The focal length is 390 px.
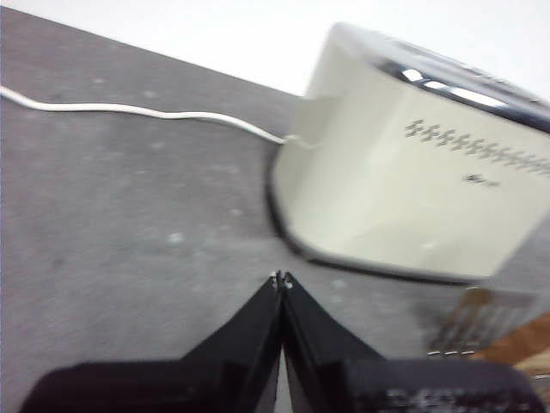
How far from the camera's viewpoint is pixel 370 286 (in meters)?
0.350

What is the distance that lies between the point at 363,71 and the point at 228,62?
504 millimetres

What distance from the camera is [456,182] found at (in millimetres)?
301

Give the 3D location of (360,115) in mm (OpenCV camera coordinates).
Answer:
(56, -64, 275)

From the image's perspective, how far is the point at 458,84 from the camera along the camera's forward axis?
0.258m

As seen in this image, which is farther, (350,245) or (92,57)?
(92,57)

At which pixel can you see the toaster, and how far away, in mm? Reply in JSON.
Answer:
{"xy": [388, 189], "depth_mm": 296}

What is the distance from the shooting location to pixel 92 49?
58.6 cm

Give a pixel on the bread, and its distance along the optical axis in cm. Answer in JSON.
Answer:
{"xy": [523, 342], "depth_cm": 24.5}

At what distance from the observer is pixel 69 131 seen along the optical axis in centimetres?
38.7

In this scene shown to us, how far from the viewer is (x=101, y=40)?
0.631m

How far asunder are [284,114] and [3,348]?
52.1cm

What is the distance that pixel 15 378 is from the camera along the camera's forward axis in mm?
193

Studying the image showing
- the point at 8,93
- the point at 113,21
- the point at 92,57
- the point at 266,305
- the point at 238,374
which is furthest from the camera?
the point at 113,21

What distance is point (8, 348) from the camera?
20.3cm

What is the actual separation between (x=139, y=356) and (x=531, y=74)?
92.8 centimetres

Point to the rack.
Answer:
(477,322)

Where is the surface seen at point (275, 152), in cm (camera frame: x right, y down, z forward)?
(-0.8, -7.1, 51.1)

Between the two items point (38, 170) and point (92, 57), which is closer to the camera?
point (38, 170)

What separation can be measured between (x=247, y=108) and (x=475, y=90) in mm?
398
